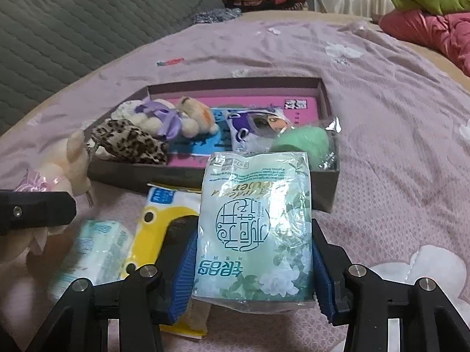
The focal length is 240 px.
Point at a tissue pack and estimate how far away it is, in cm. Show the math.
Location: (255, 225)
Opposite edges: (198, 231), (311, 231)
Apparent span = 311 − 198 = 113 px
Real span ≈ 5.1 cm
Depth = focal length × real span / apparent span = 240 × 5.1 / 113 = 10.8 cm
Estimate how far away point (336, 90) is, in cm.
34.6
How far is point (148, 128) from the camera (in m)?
0.20
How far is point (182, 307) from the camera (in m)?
0.08
